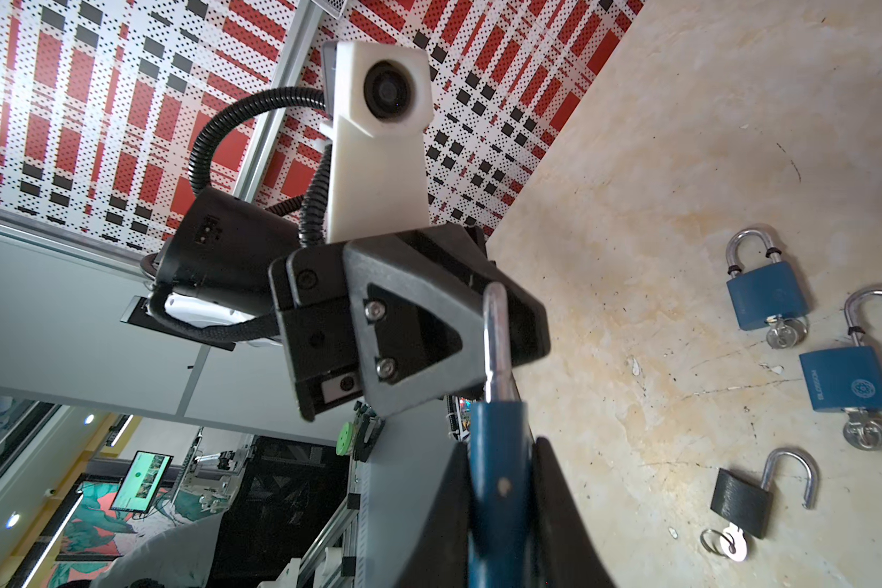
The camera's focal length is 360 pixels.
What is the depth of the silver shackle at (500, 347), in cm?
8.6
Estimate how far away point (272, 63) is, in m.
0.554
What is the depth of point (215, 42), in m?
0.527
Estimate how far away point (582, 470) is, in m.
0.365
